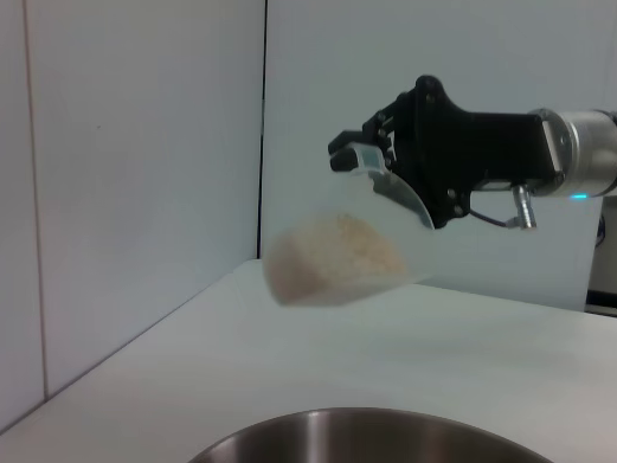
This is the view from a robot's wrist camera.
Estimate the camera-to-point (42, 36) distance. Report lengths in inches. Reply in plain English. Point (42, 36) appears at a camera distance of 19.5 inches.
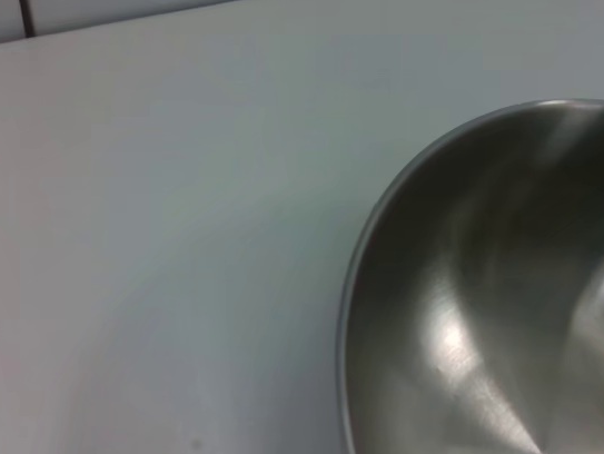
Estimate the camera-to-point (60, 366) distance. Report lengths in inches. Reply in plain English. Point (60, 366) appears at a camera distance of 10.3 inches.
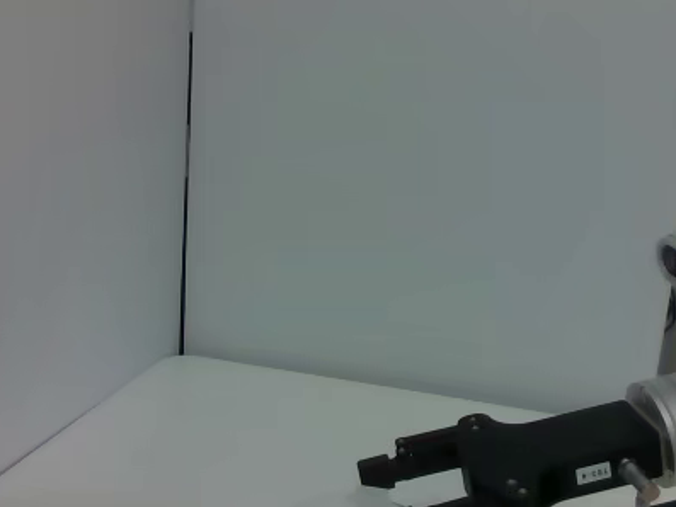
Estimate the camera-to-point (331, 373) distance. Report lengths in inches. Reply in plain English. Point (331, 373) appears at a camera distance of 35.1 inches.
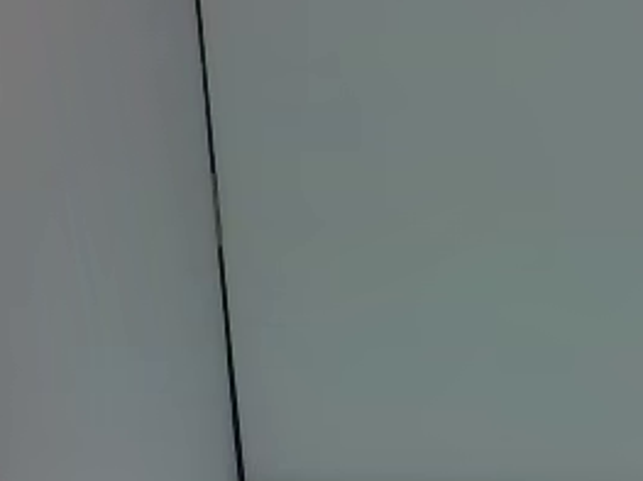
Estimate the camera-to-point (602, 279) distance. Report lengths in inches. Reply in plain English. Point (602, 279) appears at a camera distance of 32.6 inches.
